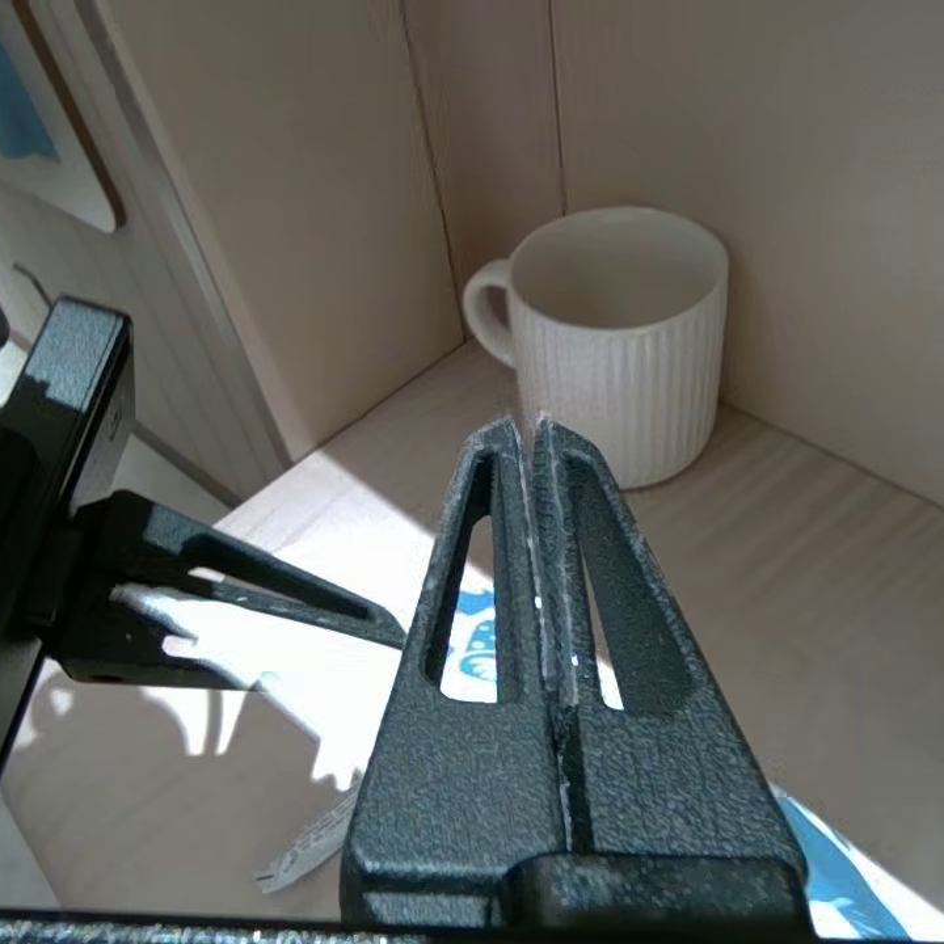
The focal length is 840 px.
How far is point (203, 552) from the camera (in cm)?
18.5
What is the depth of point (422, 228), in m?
0.427
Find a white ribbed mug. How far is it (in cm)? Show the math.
Position in the image: (611, 277)
Edge pixels: (555, 220), (698, 454)
Size in pixels = √((698 − 555)² + (454 − 220)²) = 274 px
Physical size ≈ 12.5 cm
Distance = focal length × physical size ÷ size in pixels = 840 × 12.5 ÷ 274 = 38.3 cm
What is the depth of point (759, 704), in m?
0.315
